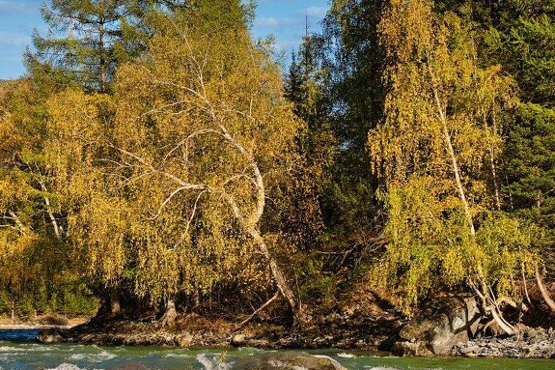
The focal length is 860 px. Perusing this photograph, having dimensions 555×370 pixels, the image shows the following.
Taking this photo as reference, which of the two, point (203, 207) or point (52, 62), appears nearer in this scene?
point (203, 207)

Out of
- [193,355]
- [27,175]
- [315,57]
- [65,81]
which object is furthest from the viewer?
[315,57]

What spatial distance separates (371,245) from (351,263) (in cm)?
172

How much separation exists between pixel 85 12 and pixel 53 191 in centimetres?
1613

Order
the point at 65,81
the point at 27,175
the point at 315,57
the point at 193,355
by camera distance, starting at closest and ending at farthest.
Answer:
the point at 193,355
the point at 27,175
the point at 65,81
the point at 315,57

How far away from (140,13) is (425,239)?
1121 inches

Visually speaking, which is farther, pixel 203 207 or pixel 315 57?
pixel 315 57

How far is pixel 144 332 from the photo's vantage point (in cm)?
3308

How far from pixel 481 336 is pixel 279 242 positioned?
811cm

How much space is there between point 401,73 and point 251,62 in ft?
23.8

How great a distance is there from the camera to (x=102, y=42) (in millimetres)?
49077

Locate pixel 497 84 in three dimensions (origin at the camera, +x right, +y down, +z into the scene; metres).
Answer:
(7.08, -3.25, 28.65)

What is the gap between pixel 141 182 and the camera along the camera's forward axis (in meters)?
30.8

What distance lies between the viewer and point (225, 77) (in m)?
33.7

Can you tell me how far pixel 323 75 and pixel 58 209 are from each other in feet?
58.8

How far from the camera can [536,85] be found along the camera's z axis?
3273cm

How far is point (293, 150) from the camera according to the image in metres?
32.6

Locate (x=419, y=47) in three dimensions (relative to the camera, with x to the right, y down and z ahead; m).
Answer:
(4.55, -4.43, 28.34)

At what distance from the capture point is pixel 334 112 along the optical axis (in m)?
43.6

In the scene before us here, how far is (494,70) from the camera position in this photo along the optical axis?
94.2ft

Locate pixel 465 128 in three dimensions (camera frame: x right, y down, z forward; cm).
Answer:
(596, -182, 2807)

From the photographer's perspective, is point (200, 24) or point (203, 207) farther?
point (200, 24)

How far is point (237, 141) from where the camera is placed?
104 feet
